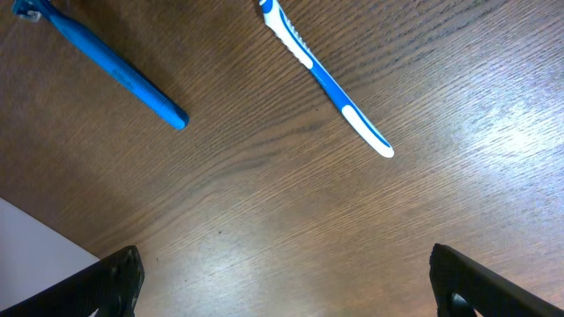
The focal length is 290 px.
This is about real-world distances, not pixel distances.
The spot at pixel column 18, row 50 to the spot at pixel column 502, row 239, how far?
0.380 m

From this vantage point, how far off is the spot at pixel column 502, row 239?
0.227 m

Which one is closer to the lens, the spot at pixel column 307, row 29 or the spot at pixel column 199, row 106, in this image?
the spot at pixel column 307, row 29

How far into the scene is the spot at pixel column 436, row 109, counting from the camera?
0.179 m

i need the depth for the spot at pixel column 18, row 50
0.189 m

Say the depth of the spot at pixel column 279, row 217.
0.239 m

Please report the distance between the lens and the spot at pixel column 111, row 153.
0.224 m

